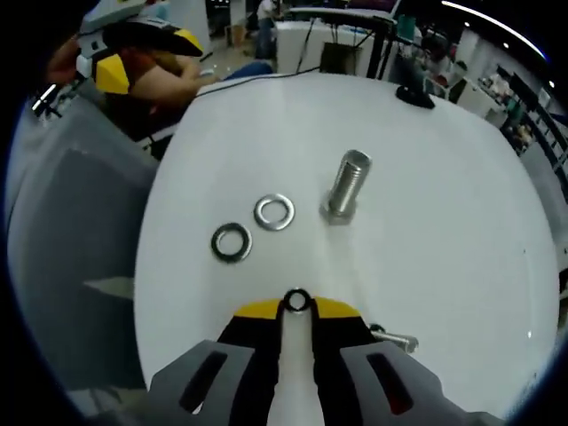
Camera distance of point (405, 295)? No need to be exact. About 0.13 meters.
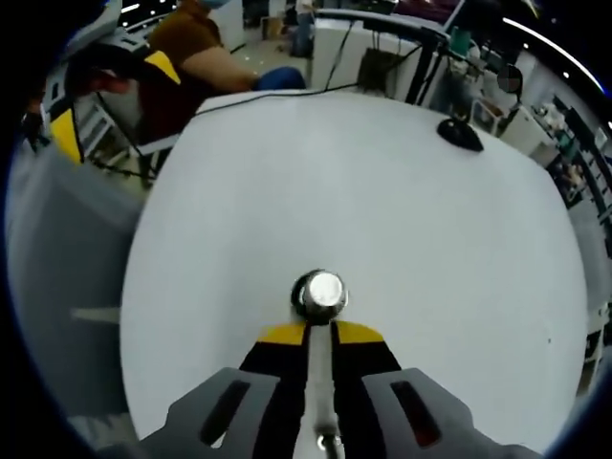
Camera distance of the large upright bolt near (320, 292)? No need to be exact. About 0.09 meters.
